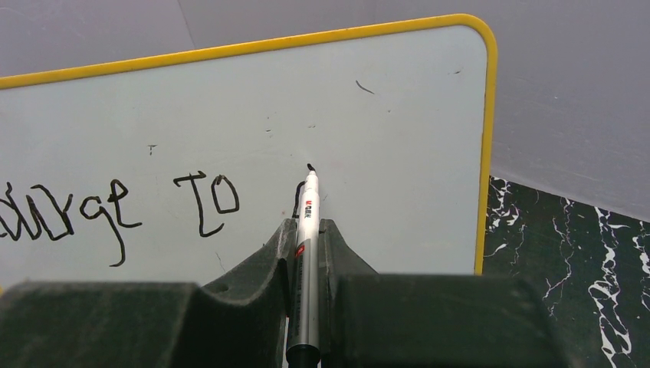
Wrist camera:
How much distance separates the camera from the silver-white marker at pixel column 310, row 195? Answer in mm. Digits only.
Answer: 178
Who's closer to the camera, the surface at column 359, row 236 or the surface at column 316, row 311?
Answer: surface at column 316, row 311
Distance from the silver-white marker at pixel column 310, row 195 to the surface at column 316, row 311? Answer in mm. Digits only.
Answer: 90
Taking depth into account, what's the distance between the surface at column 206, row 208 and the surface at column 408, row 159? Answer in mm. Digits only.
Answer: 133
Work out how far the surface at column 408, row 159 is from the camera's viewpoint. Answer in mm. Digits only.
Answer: 208
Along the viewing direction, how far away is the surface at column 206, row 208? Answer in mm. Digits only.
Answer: 217
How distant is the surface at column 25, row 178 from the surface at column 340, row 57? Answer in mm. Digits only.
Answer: 205
